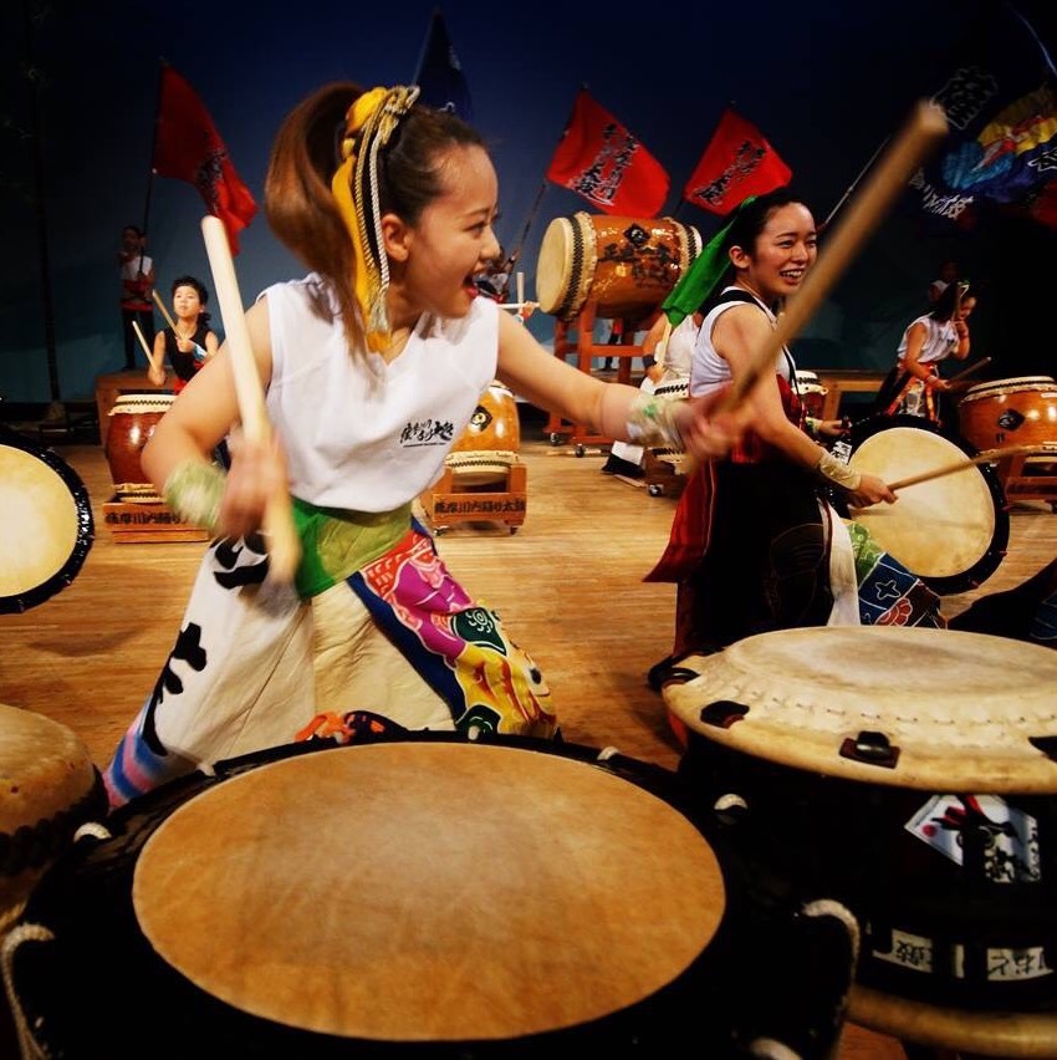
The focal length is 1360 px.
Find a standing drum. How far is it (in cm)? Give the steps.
Pixel: (933, 508)
Edges: (873, 417), (985, 579)
Apparent size = sqrt((985 - 873)**2 + (579 - 417)**2) = 197 px
True size ~ 38.2 cm
Distance from the camera = focal length * true size / apparent size = 1360 * 38.2 / 197 = 263.7 cm
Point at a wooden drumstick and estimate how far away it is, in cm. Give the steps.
Pixel: (249, 396)
Edges: (212, 217), (291, 580)
Apparent size = sqrt((291 - 212)**2 + (580 - 217)**2) = 371 px
True size ~ 40.6 cm
Distance from the camera = focal length * true size / apparent size = 1360 * 40.6 / 371 = 148.8 cm
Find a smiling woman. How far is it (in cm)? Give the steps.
Pixel: (360, 457)
Edges: (290, 740), (429, 108)
Apparent size = sqrt((429 - 290)**2 + (740 - 108)**2) = 647 px
True size ~ 81.4 cm
Distance from the camera = focal length * true size / apparent size = 1360 * 81.4 / 647 = 171.1 cm
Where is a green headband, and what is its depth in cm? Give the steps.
Pixel: (701, 274)
Edges: (672, 325), (752, 195)
Apparent size = sqrt((752 - 672)**2 + (325 - 195)**2) = 153 px
True size ~ 27.1 cm
Distance from the camera = focal length * true size / apparent size = 1360 * 27.1 / 153 = 240.9 cm
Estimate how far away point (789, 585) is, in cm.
226.8
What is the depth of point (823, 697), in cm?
147.8
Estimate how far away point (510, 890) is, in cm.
122.7
